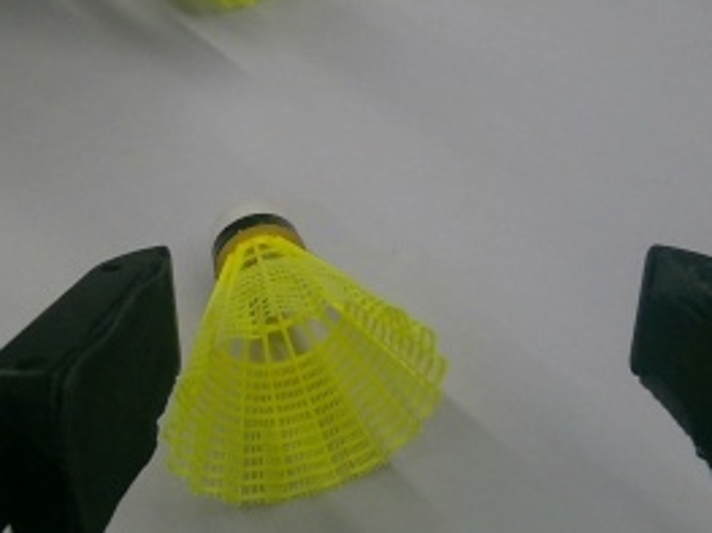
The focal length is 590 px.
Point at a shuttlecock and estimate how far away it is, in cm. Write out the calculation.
Location: (309, 393)
Edges: (278, 500), (340, 273)
Size in pixels = √((340 − 278)² + (500 − 273)²) = 235 px
Real size ≈ 6.1 cm
Depth = focal length × real size / size in pixels = 590 × 6.1 / 235 = 15.3 cm
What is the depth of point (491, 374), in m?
0.180
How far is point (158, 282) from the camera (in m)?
0.085
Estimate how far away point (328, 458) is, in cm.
15.6
